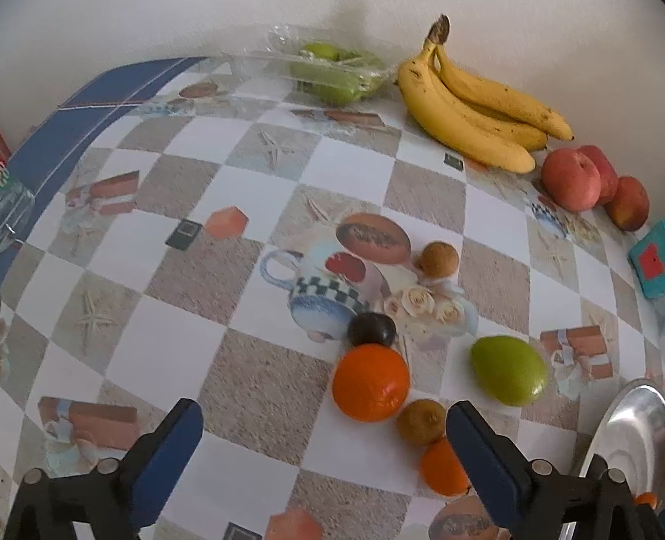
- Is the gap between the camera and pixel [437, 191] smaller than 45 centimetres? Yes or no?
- yes
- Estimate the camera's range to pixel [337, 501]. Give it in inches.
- 5.1 inches
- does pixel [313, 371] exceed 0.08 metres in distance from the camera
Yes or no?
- yes
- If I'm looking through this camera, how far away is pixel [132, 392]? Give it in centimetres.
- 14.4 centimetres
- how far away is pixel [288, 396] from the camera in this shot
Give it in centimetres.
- 15.6 centimetres
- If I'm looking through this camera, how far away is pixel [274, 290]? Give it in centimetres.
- 18.7 centimetres
